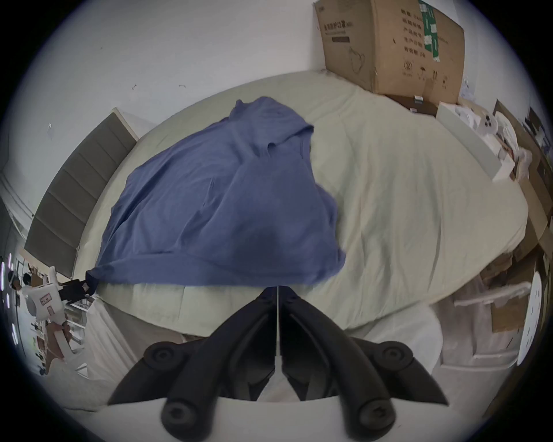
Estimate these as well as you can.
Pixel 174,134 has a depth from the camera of 55 cm.
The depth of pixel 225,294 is 18 cm.
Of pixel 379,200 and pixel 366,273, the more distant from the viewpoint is pixel 379,200.
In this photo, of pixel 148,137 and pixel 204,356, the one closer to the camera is pixel 204,356.
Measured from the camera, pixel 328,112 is 34 cm away.
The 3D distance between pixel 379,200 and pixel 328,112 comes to 29 cm.
